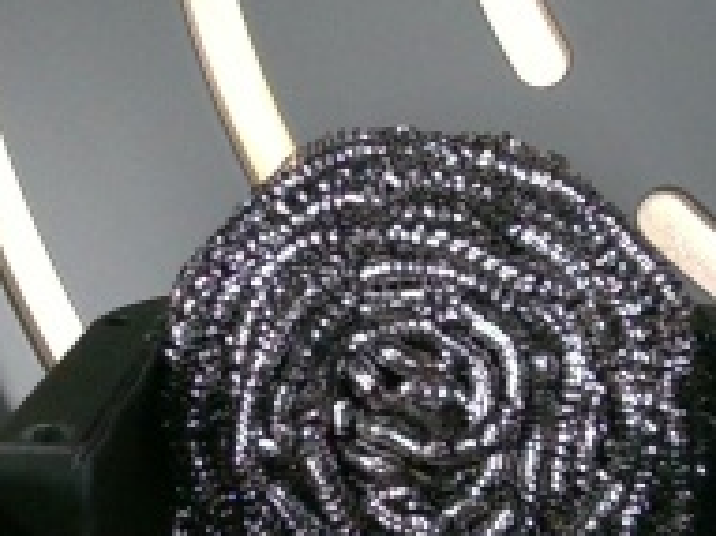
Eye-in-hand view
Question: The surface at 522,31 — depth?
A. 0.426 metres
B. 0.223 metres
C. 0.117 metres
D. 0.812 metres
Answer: C

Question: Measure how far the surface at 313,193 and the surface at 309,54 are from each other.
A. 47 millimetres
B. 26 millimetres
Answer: A

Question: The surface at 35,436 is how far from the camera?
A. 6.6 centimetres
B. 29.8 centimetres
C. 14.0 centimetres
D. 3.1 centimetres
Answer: A

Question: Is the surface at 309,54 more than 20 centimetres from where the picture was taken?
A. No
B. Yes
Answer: A

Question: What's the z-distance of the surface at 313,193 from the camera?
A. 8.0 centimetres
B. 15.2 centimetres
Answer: A

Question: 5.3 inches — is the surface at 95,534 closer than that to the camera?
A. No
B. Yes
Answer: B

